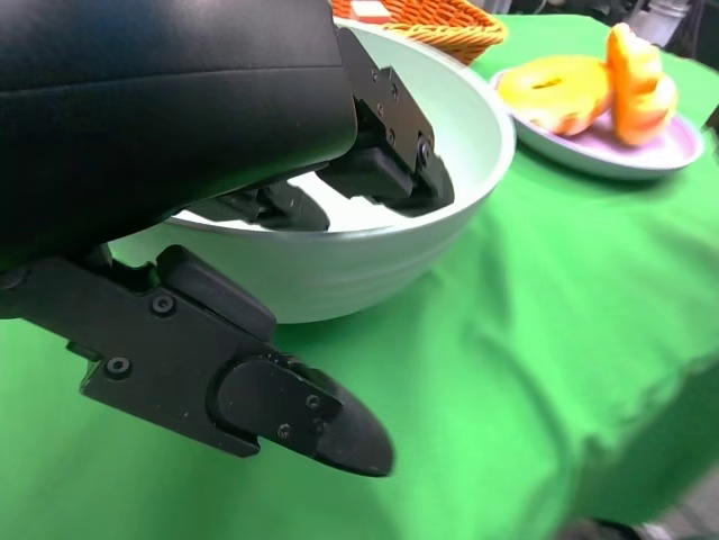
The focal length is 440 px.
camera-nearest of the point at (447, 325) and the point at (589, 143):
the point at (447, 325)
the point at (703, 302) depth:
279 millimetres
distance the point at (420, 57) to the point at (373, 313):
128 millimetres
